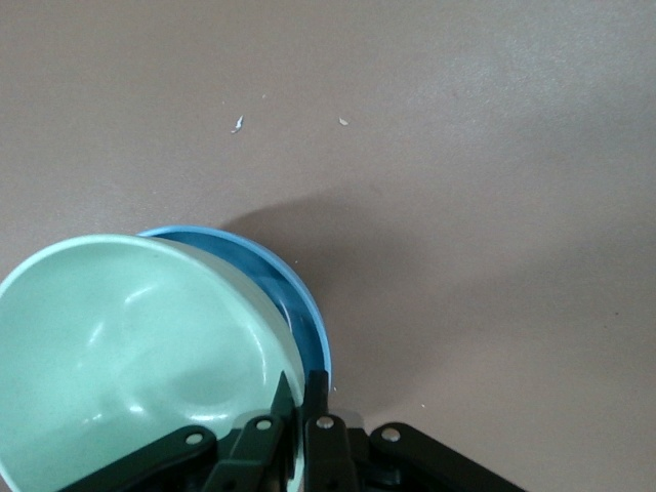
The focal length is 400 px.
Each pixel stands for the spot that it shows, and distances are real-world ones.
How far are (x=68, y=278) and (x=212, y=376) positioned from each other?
75mm

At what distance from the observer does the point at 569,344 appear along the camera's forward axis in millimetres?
220

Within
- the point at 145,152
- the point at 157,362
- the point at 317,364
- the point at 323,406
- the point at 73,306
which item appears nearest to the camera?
the point at 323,406

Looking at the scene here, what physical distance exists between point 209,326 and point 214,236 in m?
0.05

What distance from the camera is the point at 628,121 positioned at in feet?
0.65

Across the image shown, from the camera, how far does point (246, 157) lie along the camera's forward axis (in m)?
0.22

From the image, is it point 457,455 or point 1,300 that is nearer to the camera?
point 457,455

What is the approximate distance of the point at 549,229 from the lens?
21.2cm

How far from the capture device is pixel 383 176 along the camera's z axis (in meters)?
0.22

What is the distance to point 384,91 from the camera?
211mm

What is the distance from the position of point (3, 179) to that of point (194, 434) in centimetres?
22.9

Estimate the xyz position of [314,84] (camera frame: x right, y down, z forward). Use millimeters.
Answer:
(-9, -88, 214)

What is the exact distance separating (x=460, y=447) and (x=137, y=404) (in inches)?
7.11

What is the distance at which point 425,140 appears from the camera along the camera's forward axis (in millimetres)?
212

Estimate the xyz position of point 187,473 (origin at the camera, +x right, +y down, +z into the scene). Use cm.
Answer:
(-3.7, 5.9, 10.3)

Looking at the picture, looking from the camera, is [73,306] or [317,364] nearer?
[73,306]

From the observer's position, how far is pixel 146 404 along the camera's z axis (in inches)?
7.32

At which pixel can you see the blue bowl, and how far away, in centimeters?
(309, 308), 19.2 centimeters
